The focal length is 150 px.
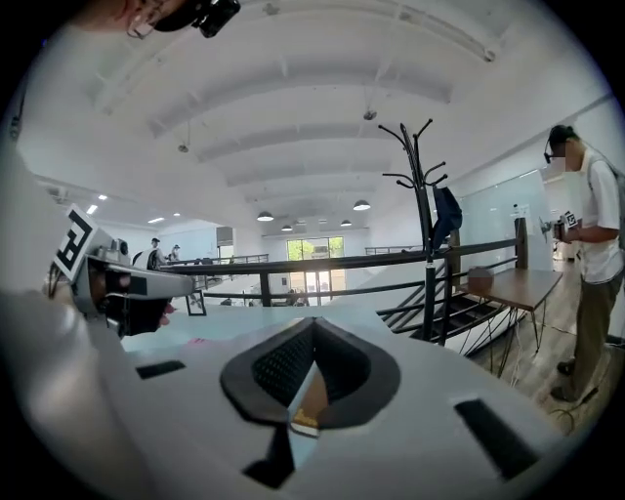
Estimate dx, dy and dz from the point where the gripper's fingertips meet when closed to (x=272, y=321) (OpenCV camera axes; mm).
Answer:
(-192, 315, 548)

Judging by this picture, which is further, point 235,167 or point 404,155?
point 235,167

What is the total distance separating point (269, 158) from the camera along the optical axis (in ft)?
11.964

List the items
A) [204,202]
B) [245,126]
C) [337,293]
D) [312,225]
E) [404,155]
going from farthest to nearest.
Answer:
[312,225] > [204,202] > [404,155] > [245,126] > [337,293]

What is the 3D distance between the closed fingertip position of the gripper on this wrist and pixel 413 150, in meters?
0.884

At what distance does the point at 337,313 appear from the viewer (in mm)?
707

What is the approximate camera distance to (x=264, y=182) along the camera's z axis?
468.3cm

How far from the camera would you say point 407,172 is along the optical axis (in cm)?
329.5

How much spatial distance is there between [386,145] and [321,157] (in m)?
1.751

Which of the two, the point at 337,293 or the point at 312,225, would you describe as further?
the point at 312,225

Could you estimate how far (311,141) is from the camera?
307.3cm

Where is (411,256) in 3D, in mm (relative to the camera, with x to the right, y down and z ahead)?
(669, 72, 902)

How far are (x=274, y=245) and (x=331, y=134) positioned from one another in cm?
571.0

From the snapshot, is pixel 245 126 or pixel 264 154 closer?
pixel 245 126

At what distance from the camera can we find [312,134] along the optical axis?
290.1 cm

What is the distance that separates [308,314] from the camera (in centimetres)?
72.6

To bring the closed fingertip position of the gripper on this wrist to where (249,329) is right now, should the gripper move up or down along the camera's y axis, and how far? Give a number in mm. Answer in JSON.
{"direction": "down", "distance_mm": 320}

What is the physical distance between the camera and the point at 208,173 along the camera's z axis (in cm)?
361.6

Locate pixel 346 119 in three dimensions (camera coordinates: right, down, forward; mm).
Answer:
(675, -2649, 2495)

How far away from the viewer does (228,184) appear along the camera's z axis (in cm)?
453.0

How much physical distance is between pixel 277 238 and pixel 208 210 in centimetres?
385.2

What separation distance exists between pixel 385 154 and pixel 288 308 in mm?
4494

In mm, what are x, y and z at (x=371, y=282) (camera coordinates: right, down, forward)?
(957, 613, 2315)

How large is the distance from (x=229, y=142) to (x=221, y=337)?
13.322ft

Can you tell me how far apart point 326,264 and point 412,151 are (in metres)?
0.807

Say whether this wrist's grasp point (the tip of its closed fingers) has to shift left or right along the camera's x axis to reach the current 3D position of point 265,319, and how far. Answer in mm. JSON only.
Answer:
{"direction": "left", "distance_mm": 239}

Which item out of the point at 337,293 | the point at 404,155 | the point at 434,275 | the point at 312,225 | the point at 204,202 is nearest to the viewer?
the point at 434,275
